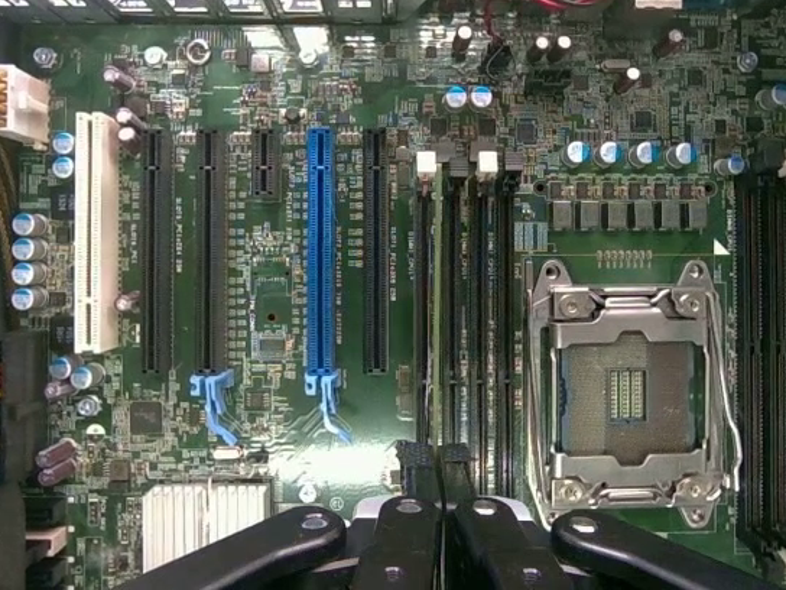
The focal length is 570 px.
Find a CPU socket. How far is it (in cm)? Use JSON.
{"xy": [630, 420], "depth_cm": 21.7}
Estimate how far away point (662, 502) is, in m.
0.215
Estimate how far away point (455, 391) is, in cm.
21.7
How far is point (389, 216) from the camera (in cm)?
21.9
